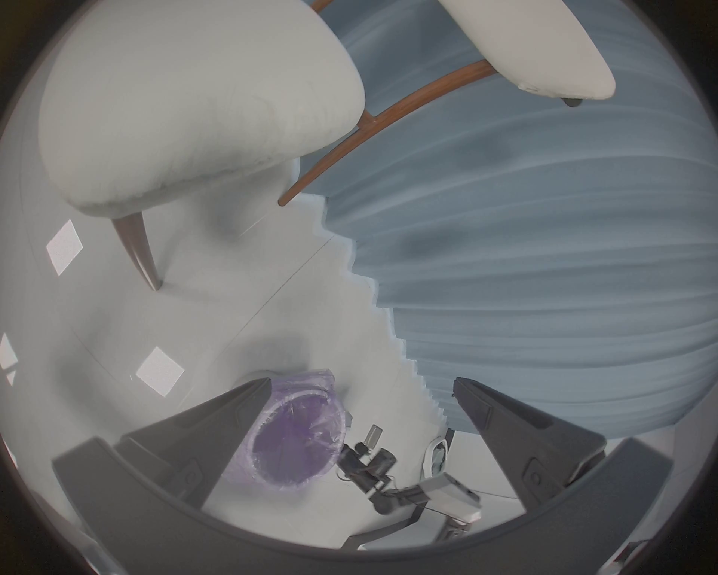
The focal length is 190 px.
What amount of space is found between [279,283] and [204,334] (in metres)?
0.254

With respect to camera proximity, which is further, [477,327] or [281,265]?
[477,327]

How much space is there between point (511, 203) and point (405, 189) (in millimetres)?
281

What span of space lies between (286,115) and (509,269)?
0.670 metres

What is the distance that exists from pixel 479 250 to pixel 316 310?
0.534 m

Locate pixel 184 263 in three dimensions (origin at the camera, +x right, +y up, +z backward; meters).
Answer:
(-0.417, 0.059, -0.365)

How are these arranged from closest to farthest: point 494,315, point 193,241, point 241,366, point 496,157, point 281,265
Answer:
point 496,157 → point 193,241 → point 241,366 → point 281,265 → point 494,315

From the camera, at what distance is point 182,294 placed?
36.0 centimetres

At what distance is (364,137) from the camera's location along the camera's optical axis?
1.020ft

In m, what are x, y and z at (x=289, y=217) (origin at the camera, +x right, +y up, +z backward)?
(-0.226, 0.231, -0.593)

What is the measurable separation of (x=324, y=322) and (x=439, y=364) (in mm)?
767

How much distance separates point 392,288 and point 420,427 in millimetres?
1177

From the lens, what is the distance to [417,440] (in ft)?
3.984

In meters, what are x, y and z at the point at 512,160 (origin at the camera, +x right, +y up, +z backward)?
(0.311, 0.256, -0.281)

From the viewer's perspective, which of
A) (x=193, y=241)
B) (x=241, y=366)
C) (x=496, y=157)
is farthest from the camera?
(x=241, y=366)

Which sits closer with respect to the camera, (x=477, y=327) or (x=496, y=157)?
(x=496, y=157)

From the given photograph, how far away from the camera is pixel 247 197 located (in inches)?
19.13

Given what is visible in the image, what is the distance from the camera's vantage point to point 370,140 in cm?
38.9

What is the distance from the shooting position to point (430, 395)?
1344 mm

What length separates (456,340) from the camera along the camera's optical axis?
76.1 cm

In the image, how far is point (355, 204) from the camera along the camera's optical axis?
56.9cm

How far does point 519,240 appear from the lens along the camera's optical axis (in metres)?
0.388

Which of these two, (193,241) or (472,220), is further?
(472,220)
